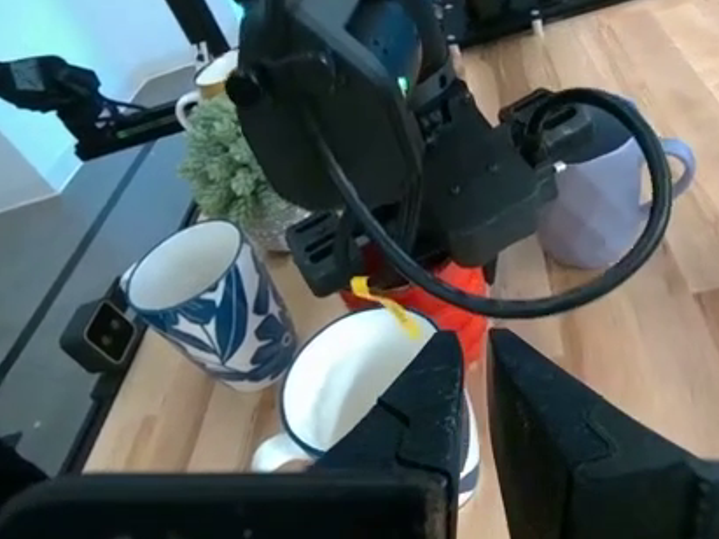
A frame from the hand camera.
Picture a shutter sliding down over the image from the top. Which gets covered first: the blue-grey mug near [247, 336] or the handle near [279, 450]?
The blue-grey mug.
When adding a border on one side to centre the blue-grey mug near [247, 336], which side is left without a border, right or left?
Right.
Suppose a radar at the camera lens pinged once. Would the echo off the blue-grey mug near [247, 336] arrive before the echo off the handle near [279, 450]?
No.
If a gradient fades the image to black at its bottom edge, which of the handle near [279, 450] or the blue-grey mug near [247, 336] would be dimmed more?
The handle.
